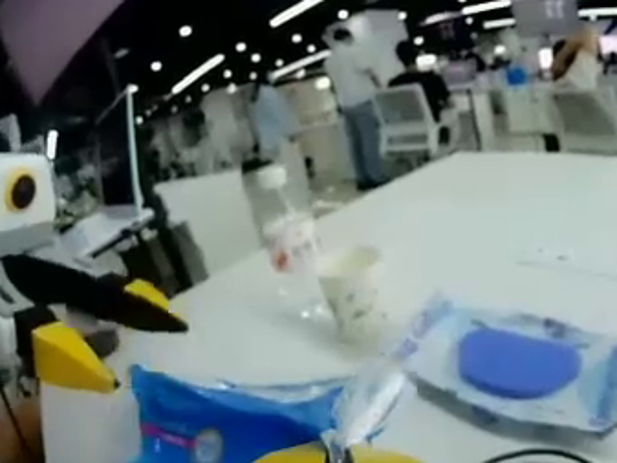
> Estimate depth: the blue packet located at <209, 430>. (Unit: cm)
I'd say 15.0 cm.
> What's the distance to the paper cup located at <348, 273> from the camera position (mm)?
I'd say 386 mm.
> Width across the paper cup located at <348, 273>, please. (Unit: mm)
Approximately 50 mm.
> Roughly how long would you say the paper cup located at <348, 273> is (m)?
Roughly 0.093 m at its longest.
